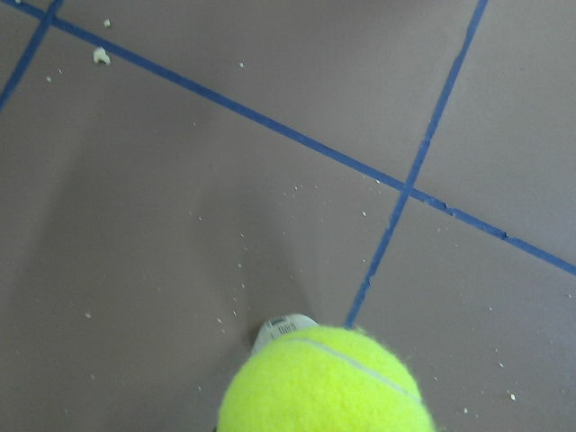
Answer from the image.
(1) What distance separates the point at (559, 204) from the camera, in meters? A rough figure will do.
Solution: Its depth is about 0.47 m.
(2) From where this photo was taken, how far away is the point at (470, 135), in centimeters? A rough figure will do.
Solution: 46 cm from the camera.
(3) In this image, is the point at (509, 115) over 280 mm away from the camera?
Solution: yes
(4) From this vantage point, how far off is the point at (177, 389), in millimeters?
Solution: Its depth is about 417 mm.
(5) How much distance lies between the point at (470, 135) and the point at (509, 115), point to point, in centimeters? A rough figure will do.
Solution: They're about 5 cm apart.
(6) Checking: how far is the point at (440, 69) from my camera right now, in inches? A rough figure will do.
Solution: 18 in from the camera.
